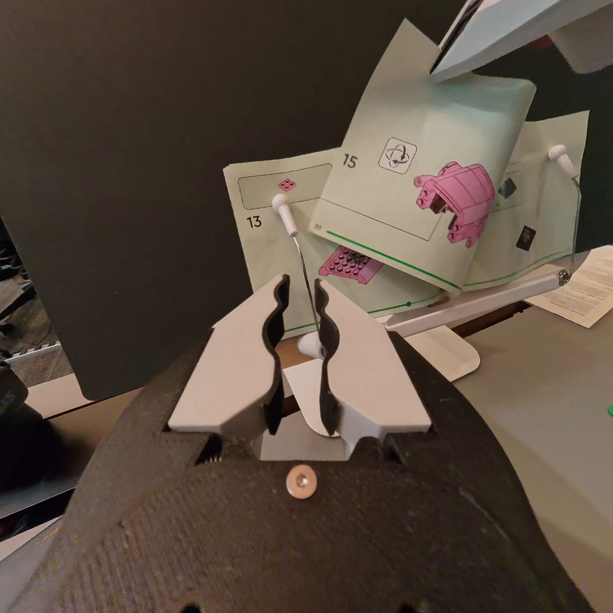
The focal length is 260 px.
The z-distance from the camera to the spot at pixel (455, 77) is 0.131 m.
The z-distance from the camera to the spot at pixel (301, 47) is 0.129 m.
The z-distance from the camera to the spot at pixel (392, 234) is 0.149 m.
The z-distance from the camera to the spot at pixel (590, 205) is 0.211 m.
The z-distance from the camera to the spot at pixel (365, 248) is 0.150 m.
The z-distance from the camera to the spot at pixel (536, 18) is 0.095 m.
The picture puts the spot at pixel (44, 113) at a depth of 0.108 m.
